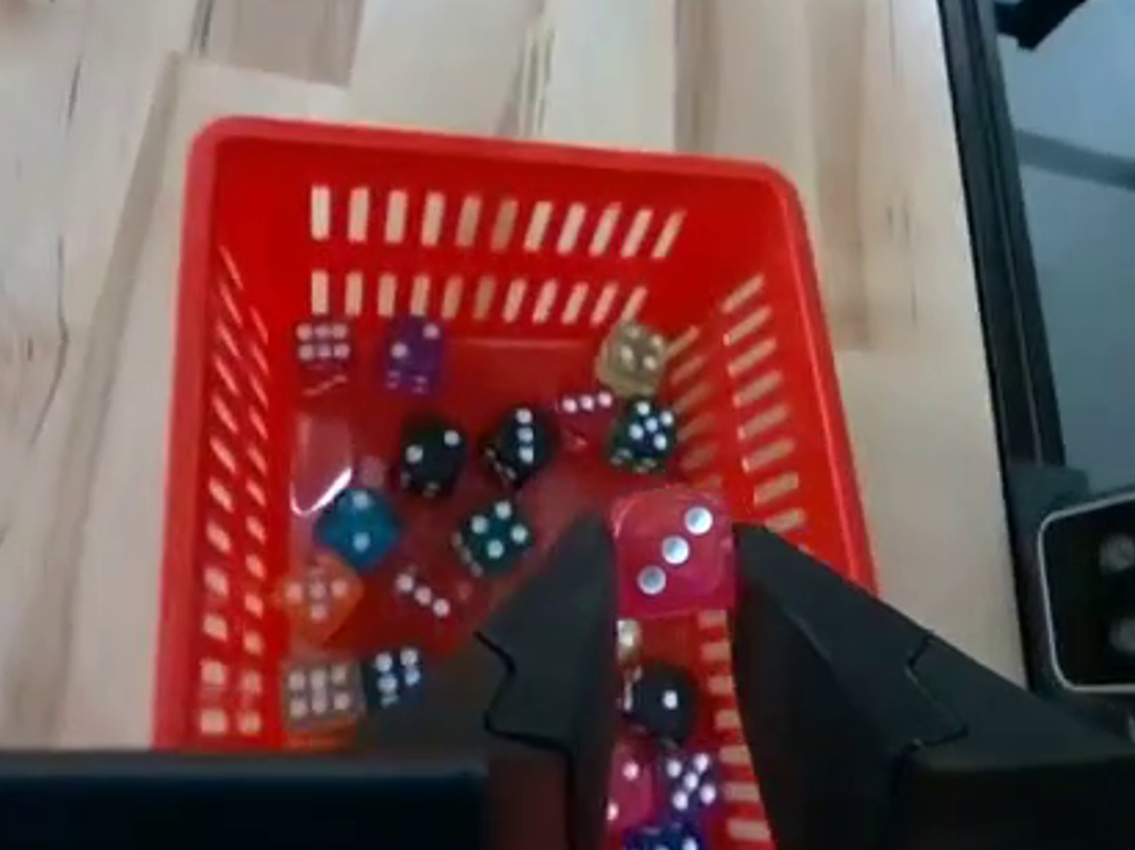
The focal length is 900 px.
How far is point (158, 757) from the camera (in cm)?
3.7
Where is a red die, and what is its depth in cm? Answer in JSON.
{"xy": [672, 522], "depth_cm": 10.1}
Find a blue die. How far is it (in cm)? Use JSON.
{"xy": [360, 522], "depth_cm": 17.8}
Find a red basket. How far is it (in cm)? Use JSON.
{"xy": [526, 241], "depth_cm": 18.6}
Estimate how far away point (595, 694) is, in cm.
7.8
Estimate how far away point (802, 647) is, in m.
0.075
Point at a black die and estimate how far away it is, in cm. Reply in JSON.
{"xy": [432, 442], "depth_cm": 18.8}
